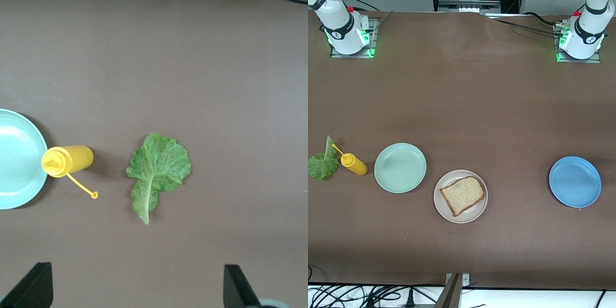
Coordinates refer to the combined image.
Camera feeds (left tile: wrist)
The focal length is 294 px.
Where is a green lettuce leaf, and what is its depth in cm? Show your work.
Pixel: (158, 167)
Edges: (132, 198), (178, 143)
Span in the image = √((178 - 132)² + (198 - 143)²) = 72 px
True span ≈ 14.3 cm
Distance = focal length · true span / span in the image = 294 · 14.3 / 72 = 58.4 cm
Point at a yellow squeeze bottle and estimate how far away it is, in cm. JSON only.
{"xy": [67, 161], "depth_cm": 44.8}
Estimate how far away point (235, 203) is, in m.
0.59
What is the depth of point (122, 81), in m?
0.57
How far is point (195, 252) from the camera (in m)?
0.60
